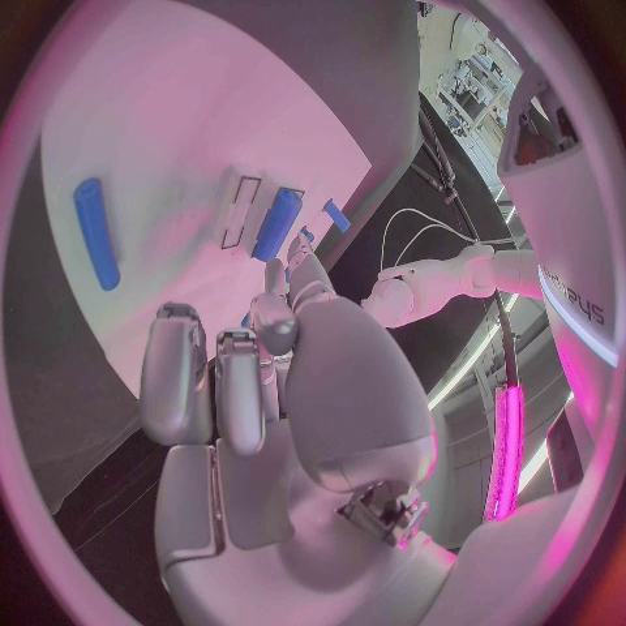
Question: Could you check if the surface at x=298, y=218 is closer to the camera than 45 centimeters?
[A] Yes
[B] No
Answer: A

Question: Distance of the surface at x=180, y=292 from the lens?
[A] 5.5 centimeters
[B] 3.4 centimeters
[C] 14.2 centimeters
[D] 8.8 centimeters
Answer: C

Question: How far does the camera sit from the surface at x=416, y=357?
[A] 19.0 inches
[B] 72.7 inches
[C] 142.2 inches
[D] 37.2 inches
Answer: D

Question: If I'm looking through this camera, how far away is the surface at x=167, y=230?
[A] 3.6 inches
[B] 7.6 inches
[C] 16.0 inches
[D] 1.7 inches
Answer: A

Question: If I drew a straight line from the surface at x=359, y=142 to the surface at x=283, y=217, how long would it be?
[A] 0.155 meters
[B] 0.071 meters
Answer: A

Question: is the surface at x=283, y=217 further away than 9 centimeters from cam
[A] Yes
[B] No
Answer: A

